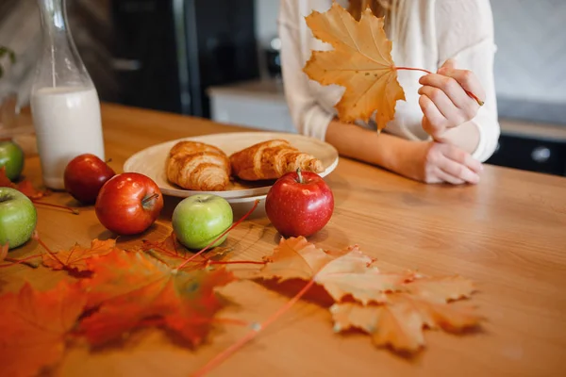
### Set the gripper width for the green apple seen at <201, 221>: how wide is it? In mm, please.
roughly 65 mm

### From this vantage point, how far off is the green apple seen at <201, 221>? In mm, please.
roughly 788 mm

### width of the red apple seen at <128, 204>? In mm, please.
roughly 75 mm

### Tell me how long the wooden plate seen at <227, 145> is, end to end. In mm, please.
roughly 289 mm

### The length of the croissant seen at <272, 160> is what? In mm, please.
roughly 108 mm

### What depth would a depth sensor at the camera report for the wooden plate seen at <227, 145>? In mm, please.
roughly 1090 mm

